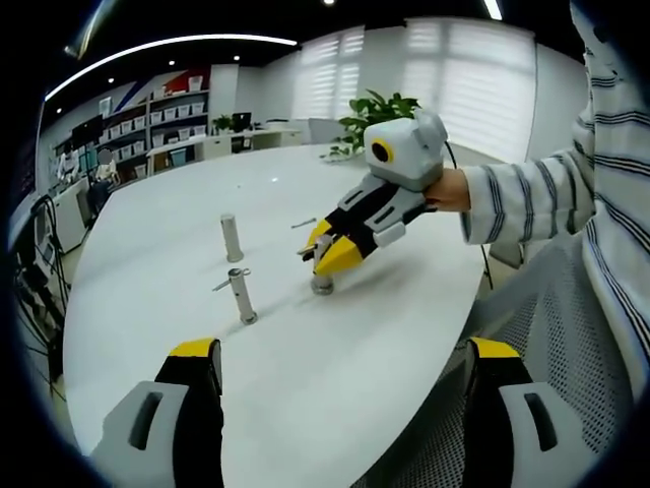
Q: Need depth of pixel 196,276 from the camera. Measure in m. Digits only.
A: 0.240
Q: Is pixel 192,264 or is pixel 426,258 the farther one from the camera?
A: pixel 426,258
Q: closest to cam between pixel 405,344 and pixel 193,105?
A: pixel 405,344
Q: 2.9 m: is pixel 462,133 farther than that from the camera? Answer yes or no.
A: No
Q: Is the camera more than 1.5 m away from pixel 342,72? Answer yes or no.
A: Yes
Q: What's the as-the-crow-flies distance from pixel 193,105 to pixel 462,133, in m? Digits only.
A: 5.135
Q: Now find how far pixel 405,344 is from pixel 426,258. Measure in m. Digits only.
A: 0.170
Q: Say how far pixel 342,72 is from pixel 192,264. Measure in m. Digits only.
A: 3.572
